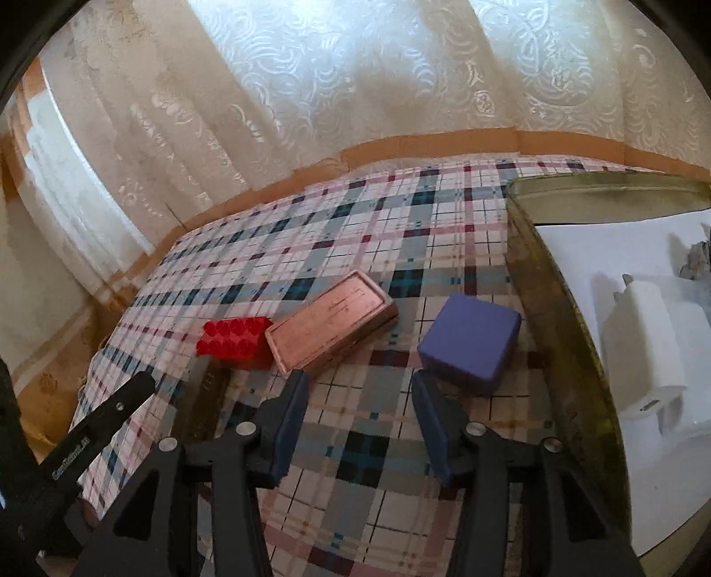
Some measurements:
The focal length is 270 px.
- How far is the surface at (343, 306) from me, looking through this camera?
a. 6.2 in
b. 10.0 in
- a
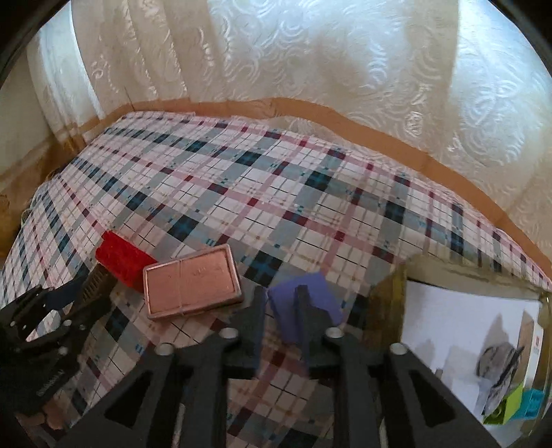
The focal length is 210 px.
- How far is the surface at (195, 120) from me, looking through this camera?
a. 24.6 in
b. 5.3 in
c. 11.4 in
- c
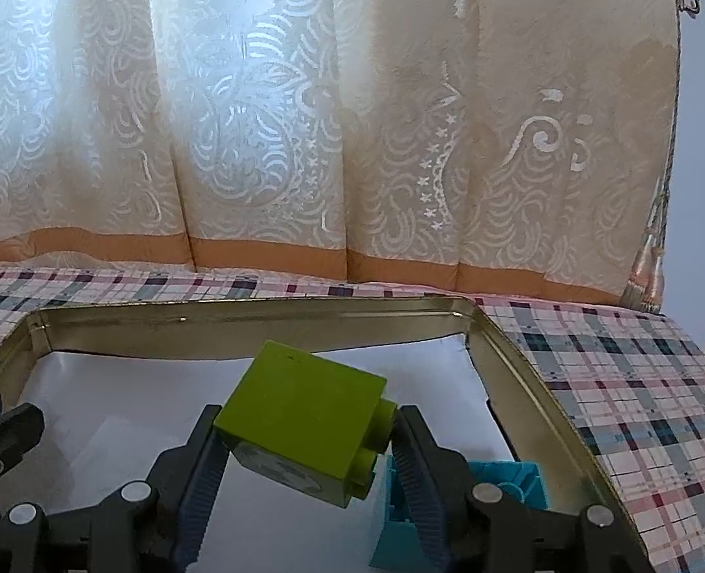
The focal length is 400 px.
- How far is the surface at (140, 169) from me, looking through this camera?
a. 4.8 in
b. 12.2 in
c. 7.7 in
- b
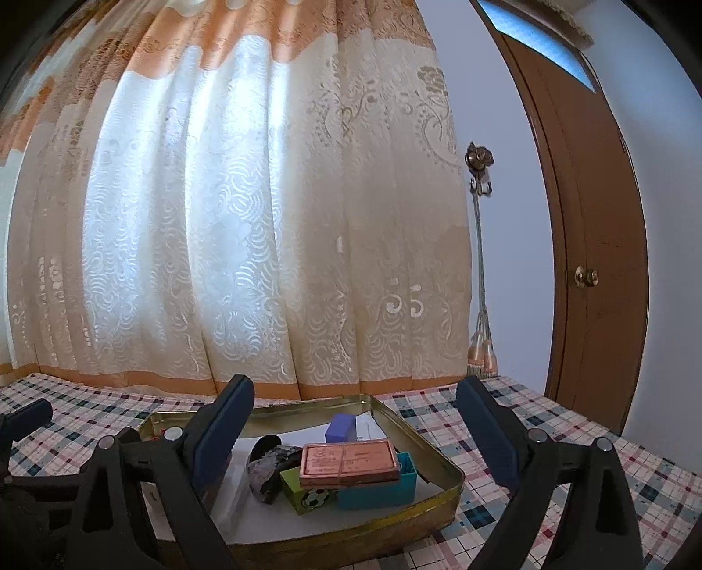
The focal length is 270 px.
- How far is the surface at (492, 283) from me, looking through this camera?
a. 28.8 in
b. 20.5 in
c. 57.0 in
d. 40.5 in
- b
